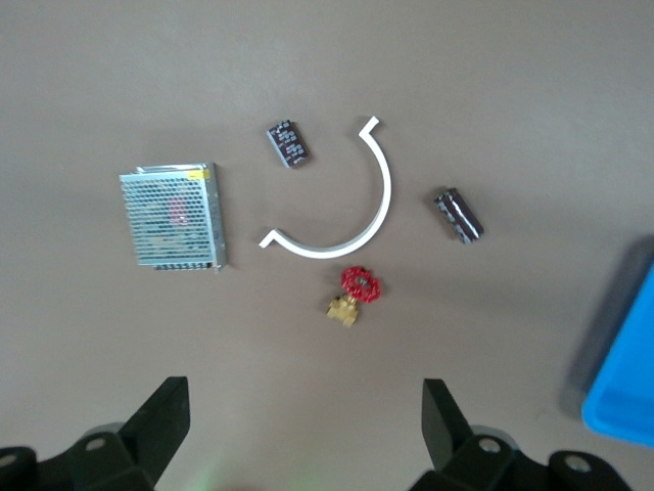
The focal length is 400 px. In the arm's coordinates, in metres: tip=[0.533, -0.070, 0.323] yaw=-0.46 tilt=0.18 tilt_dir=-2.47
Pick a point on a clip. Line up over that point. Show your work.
Clip: pixel (386, 188)
Spot straight below the gripper: (342, 234)
Error right in the picture ≈ 0.051 m
Error up in the picture ≈ 0.057 m
Picture right, in the arm's axes = (cos(yaw), sin(yaw)) = (cos(-0.46), sin(-0.46)) = (0.896, -0.444)
Picture up, in the arm's axes = (-sin(yaw), cos(yaw)) = (0.444, 0.896)
Move = error right * picture right + error up * picture up = 0.051 * (0.896, -0.444) + 0.057 * (0.444, 0.896) = (0.071, 0.028) m
Goal = tip + move = (0.533, -0.070) + (0.071, 0.028) = (0.604, -0.042) m
Length of the move = sqrt(0.071^2 + 0.028^2) = 0.076 m
Lined up before the move (within 0.02 m)? 0.076 >= 0.02, so no
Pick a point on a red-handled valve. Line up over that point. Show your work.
Red-handled valve: pixel (355, 295)
Spot straight below the gripper: (342, 234)
Error right in the picture ≈ 0.016 m
Error up in the picture ≈ -0.064 m
Picture right, in the arm's axes = (cos(yaw), sin(yaw)) = (cos(-0.46), sin(-0.46)) = (0.896, -0.444)
Picture up, in the arm's axes = (-sin(yaw), cos(yaw)) = (0.444, 0.896)
Move = error right * picture right + error up * picture up = 0.016 * (0.896, -0.444) + (-0.064) * (0.444, 0.896) = (-0.014, -0.064) m
Goal = tip + move = (0.533, -0.070) + (-0.014, -0.064) = (0.519, -0.134) m
Length of the move = sqrt((-0.014)^2 + (-0.064)^2) = 0.066 m
Lined up before the move (within 0.02 m)? 0.066 >= 0.02, so no
